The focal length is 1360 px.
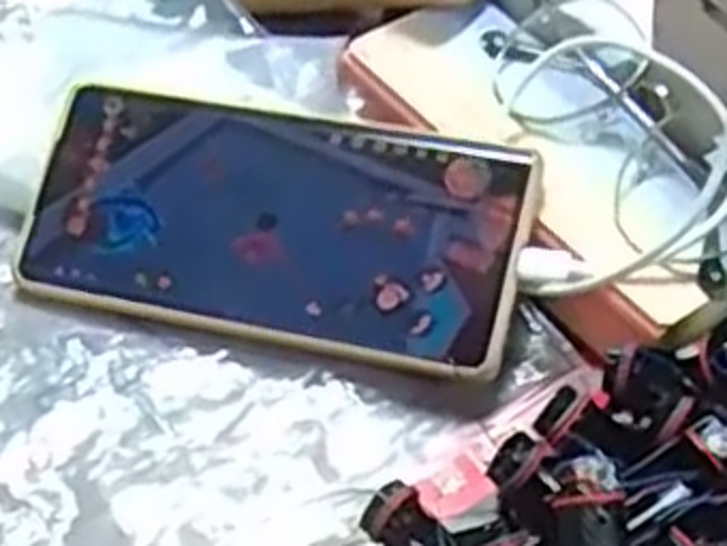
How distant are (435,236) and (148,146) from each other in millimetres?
103

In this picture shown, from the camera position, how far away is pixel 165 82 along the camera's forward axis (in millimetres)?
477

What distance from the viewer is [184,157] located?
0.450 meters

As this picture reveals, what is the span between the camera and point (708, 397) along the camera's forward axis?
14.22 inches

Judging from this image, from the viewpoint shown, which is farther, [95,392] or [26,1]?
[26,1]

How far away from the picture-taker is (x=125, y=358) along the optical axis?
43.2cm

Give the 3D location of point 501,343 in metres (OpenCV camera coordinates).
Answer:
(0.041, 0.021, 0.407)

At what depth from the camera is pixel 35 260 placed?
44.7 cm

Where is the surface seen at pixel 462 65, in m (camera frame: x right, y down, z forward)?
(0.034, -0.071, 0.473)

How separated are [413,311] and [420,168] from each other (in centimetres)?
4.8

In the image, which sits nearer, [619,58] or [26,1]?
[619,58]

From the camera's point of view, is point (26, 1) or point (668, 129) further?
point (26, 1)

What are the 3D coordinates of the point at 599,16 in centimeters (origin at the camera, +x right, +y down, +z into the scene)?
(8.1, -8.8, 47.3)

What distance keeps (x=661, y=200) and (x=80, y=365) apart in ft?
0.626

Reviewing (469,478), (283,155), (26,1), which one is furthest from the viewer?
(26,1)

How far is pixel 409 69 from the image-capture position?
47.9 cm

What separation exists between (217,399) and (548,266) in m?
0.110

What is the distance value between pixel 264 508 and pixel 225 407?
38mm

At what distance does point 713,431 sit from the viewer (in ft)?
1.155

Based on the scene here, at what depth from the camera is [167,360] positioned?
432 mm

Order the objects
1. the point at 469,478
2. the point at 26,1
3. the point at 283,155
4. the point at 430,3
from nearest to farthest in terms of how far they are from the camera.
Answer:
the point at 469,478 < the point at 283,155 < the point at 430,3 < the point at 26,1

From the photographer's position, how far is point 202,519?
391 millimetres

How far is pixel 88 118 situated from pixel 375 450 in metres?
0.154
